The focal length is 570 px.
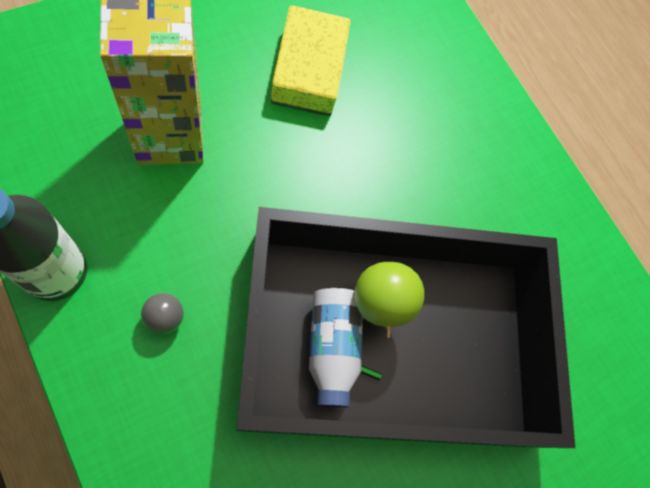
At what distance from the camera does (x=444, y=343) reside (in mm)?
598

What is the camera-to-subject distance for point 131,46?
17.53 inches

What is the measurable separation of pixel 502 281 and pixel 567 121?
1.067 meters

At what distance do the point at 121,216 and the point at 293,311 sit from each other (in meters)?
0.204

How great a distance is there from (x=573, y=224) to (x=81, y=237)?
1.790 ft

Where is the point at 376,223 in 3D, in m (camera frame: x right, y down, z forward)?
(0.050, -0.020, 0.551)

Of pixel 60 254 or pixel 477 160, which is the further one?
pixel 477 160

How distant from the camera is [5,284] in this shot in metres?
0.554

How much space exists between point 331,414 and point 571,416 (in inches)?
8.68

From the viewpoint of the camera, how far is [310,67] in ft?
2.095

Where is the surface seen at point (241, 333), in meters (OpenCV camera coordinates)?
(-0.083, 0.090, 0.572)

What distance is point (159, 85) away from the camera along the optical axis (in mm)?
484

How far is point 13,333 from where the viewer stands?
3.766 feet

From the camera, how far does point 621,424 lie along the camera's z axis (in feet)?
1.974

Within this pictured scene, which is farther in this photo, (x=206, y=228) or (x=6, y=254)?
(x=206, y=228)

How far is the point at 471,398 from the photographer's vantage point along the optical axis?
22.97 inches

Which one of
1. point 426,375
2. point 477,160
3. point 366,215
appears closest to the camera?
point 426,375

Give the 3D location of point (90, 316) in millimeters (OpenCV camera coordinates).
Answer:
(-228, 71, 556)

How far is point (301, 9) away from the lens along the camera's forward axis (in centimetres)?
66.2

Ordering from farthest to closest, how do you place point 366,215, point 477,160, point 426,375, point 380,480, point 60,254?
point 477,160
point 366,215
point 426,375
point 380,480
point 60,254

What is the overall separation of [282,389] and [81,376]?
0.619ft

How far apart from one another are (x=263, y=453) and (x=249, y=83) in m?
0.406

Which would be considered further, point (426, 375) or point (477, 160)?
point (477, 160)
